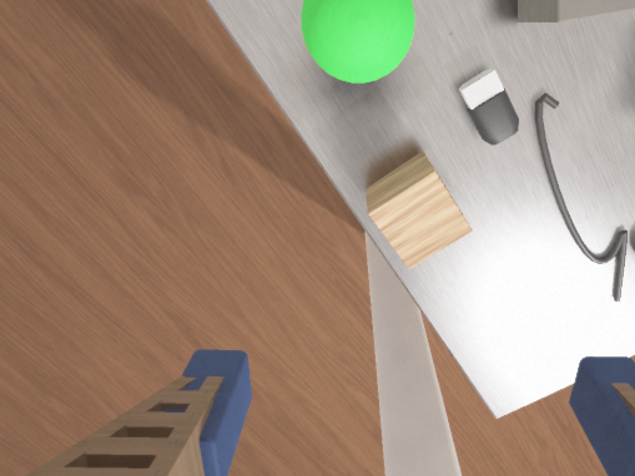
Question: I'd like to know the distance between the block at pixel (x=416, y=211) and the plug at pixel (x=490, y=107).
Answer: 78 mm

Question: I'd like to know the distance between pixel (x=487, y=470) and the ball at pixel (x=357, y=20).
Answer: 1752 mm

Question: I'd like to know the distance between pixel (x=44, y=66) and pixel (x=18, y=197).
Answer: 339 mm

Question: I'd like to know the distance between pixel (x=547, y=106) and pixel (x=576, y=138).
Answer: 32 mm

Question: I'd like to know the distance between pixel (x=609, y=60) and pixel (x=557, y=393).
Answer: 1438 mm

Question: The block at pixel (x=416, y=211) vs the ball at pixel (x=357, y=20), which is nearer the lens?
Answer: the ball

